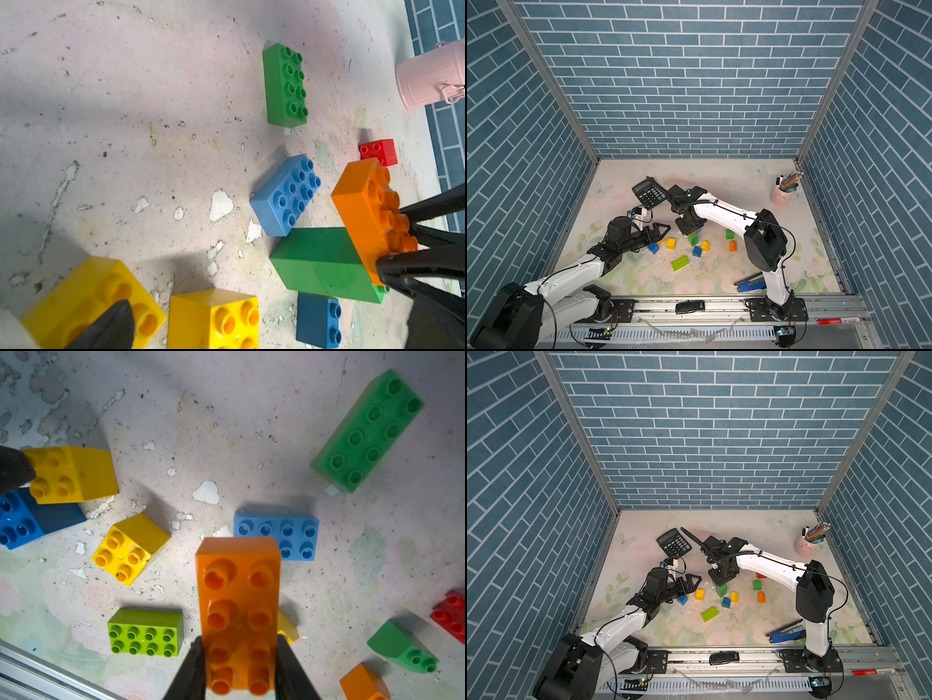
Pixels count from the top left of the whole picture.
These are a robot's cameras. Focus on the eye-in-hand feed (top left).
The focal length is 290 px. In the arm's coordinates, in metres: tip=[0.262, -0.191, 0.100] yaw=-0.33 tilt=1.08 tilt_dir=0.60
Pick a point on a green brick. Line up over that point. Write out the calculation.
Green brick: pixel (319, 266)
Spot straight below the gripper: (146, 280)
Offset right in the image ~ 0.097 m
Offset up in the image ~ 0.001 m
Image right, in the arm's axes = (cos(yaw), sin(yaw)) = (cos(-0.33), sin(-0.33)) = (0.946, -0.324)
Image up, in the arm's axes = (-sin(yaw), cos(yaw)) = (0.324, 0.946)
Move = offset right * image right + offset up * image up = 0.097 * (0.946, -0.324) + 0.001 * (0.324, 0.946) = (0.092, -0.030) m
Goal = tip + move = (0.262, -0.191) + (0.092, -0.030) = (0.354, -0.221) m
Distance to move = sqrt(0.092**2 + (-0.030)**2) = 0.097 m
Lined up before the move (within 0.02 m)? 0.097 >= 0.02, so no
